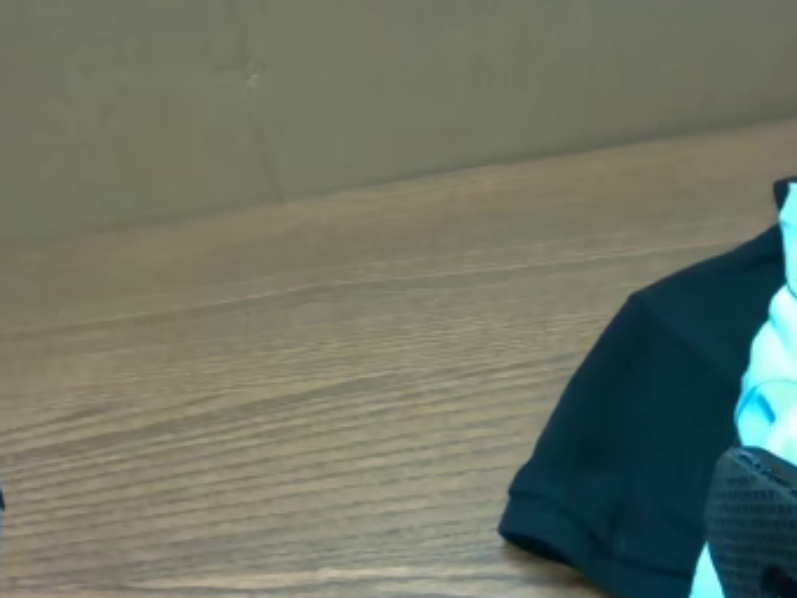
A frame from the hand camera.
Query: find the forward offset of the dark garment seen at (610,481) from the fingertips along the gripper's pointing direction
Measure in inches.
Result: 6.2
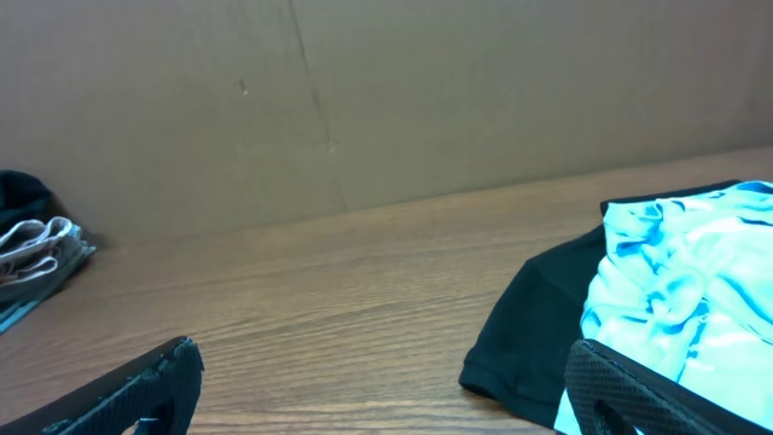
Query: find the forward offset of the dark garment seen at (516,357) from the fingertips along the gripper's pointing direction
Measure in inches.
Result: 6.2
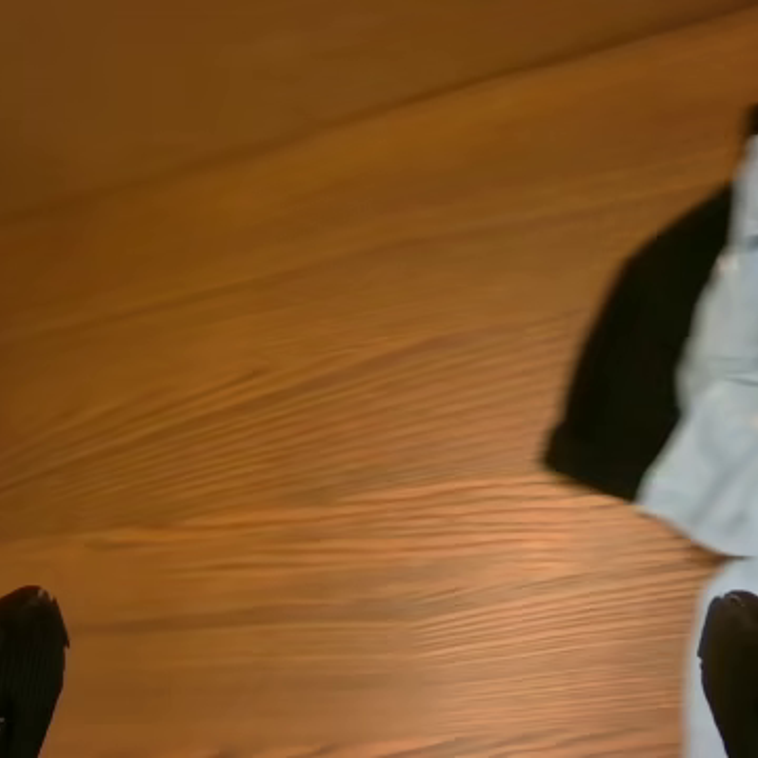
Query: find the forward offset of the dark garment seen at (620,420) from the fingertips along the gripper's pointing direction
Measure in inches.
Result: 13.3
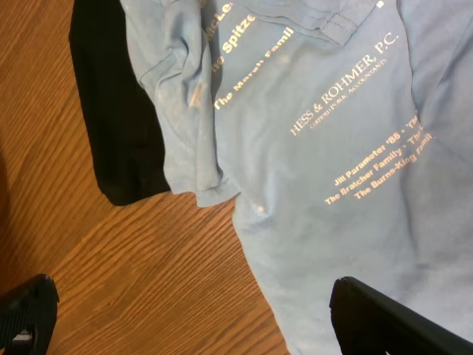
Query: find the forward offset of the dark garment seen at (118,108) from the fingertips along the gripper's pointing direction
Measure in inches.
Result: 9.1
